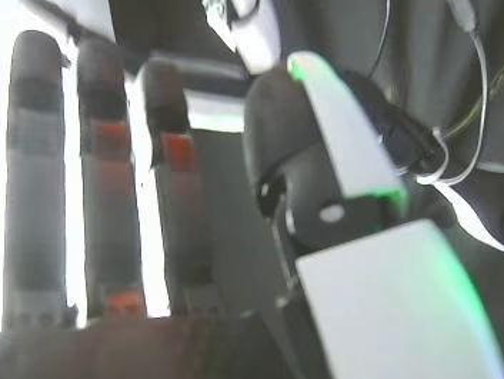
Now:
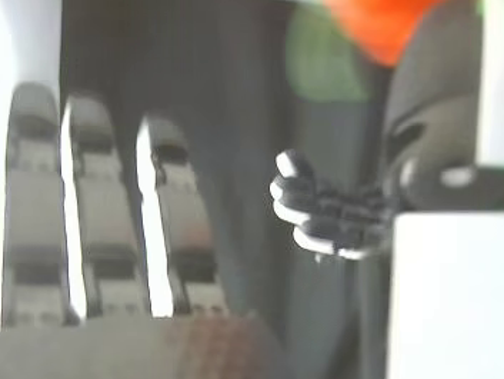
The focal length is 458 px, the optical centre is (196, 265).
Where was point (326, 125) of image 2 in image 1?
[353, 20]
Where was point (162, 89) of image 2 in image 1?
[202, 30]
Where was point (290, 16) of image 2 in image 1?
out of view
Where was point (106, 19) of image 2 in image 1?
out of view
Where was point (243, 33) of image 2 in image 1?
out of view
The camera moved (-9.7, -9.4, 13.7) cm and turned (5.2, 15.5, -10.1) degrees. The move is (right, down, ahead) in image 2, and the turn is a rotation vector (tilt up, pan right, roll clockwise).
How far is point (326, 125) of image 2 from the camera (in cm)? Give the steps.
Match in image 1: (353, 20)
Lens distortion: too large to triangulate
Estimated depth ≈ 76.0 cm
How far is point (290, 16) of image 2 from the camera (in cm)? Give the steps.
Match in image 1: out of view, so can't triangulate
Estimated depth ≈ 74.3 cm
